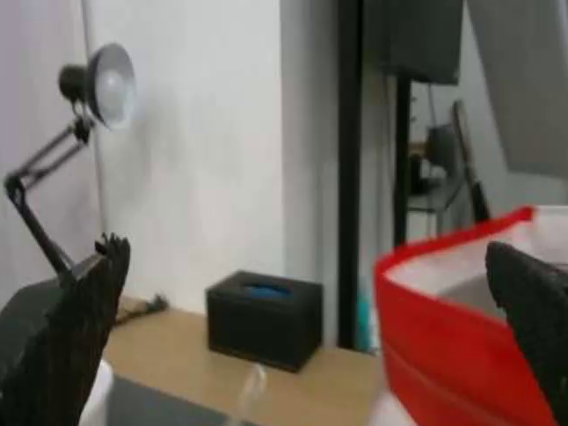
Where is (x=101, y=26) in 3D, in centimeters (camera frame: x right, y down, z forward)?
(-43.9, -33.4, 104.9)

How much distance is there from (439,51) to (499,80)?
58.2 centimetres

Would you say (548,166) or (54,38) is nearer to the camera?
(54,38)

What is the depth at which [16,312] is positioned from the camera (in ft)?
0.284

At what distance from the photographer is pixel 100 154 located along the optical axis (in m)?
1.110

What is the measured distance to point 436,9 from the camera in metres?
1.167

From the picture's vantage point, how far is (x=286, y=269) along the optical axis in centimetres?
89.2

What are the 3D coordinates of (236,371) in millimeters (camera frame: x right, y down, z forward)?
(-85, 215, 757)

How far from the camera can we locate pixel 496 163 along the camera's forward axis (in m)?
2.623

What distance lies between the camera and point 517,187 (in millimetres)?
2597

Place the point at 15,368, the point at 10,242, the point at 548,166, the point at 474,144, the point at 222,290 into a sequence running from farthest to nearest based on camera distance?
1. the point at 474,144
2. the point at 548,166
3. the point at 10,242
4. the point at 222,290
5. the point at 15,368

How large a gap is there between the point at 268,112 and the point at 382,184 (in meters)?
0.629

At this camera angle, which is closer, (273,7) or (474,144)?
(273,7)

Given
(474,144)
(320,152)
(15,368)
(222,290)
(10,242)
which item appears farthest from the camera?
(474,144)

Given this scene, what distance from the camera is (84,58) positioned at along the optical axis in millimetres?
1045

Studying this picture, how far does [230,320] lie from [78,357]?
0.709 meters

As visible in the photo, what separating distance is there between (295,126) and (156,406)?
48.7 cm

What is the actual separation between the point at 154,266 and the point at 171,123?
0.271m

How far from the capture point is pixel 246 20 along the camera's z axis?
0.862 meters

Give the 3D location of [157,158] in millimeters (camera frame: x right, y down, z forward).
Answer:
(-297, -94, 1016)

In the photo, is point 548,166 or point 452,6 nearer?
point 452,6

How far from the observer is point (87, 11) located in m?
1.061

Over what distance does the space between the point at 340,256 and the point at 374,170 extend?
16.36 inches
